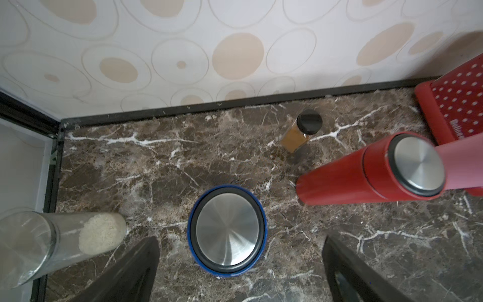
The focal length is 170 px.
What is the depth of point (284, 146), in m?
0.386
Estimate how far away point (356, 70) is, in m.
0.443
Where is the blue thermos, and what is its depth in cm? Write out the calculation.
Pixel: (227, 230)
Edge pixels: (187, 231), (267, 231)
Span in the image = 267 - 187 = 80 px
Actual span ≈ 6.3 cm
Depth = focal length * actual span / span in the image = 170 * 6.3 / 80 = 13.4 cm
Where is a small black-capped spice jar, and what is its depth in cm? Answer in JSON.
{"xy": [300, 130], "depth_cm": 30.7}
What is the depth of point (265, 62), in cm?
36.0
